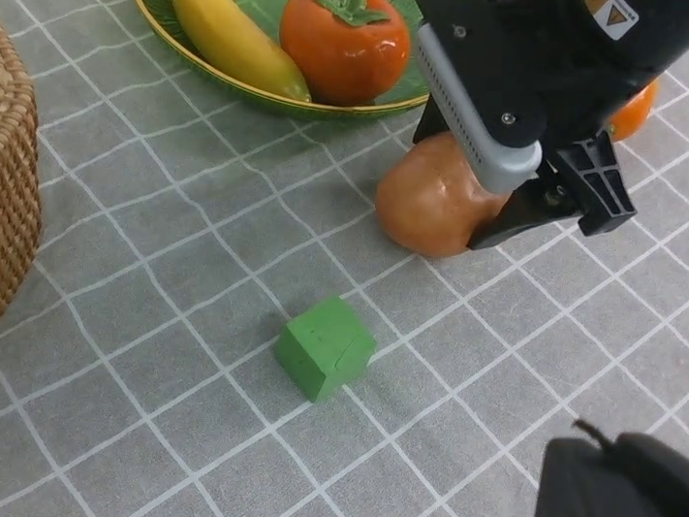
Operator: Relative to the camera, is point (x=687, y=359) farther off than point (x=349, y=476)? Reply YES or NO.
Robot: YES
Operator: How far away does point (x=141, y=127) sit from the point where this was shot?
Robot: 560 mm
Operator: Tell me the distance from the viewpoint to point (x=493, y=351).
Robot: 521 mm
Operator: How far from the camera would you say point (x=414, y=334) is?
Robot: 515 mm
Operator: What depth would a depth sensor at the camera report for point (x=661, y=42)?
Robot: 399 mm
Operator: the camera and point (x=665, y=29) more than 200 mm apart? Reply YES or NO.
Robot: YES
